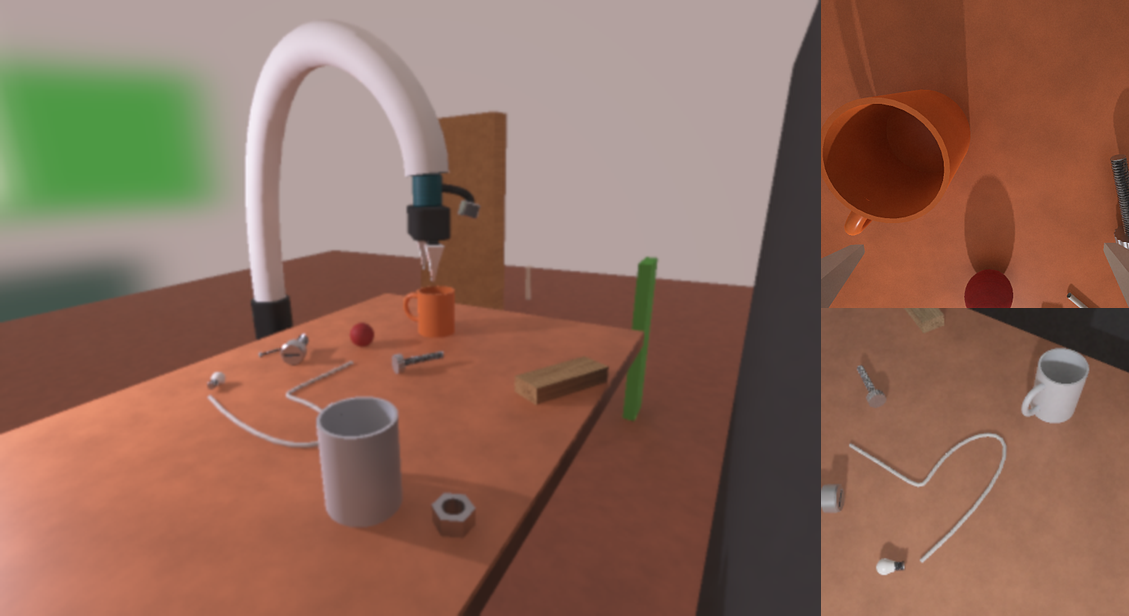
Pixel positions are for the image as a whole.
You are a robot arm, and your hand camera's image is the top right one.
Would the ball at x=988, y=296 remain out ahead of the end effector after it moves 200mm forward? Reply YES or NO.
NO.
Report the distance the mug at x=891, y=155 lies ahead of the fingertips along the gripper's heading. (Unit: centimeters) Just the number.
11.4
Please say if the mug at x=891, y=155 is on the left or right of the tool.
left
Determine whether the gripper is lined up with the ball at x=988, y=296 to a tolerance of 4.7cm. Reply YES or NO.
NO.
